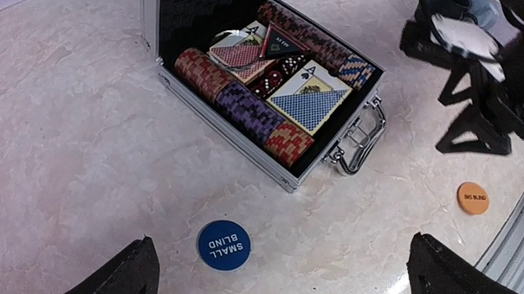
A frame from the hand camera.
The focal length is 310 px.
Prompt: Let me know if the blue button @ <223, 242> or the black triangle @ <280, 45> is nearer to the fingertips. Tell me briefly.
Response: I'd say the blue button.

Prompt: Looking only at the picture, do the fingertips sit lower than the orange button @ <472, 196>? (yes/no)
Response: Yes.

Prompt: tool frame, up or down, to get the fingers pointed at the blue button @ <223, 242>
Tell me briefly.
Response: It's down in the gripper's frame.

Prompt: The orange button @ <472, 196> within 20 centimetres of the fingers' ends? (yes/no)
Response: No.

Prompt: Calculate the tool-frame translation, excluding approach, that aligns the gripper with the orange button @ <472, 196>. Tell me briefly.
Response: Shift 25.3 centimetres to the right and 16.5 centimetres down.

